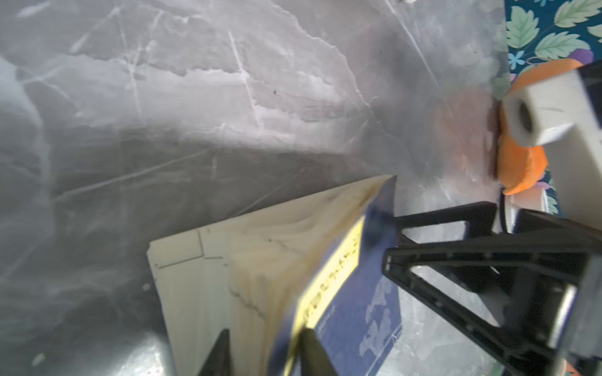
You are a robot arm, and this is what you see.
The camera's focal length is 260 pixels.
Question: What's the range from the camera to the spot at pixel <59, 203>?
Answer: Maybe 8.5 cm.

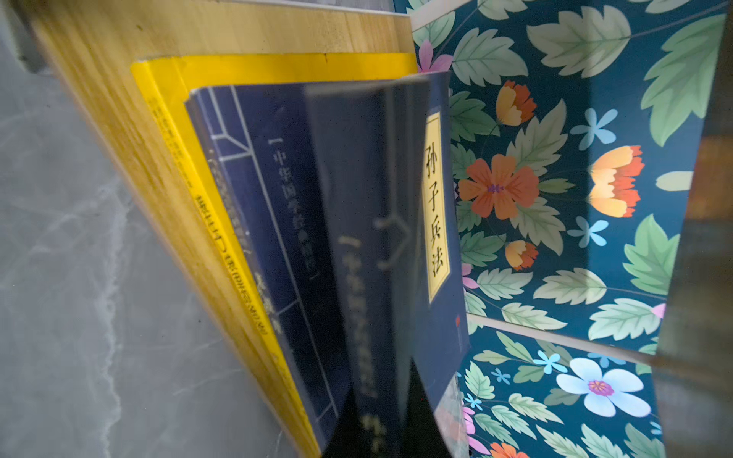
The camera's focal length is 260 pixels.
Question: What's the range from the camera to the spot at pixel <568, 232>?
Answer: Maybe 27.0 cm.

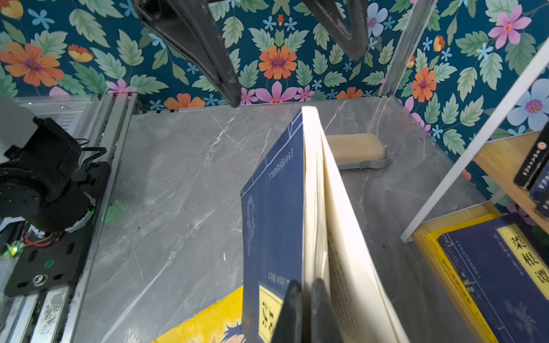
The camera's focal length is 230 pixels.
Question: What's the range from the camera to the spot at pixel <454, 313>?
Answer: Maybe 32.8 cm.

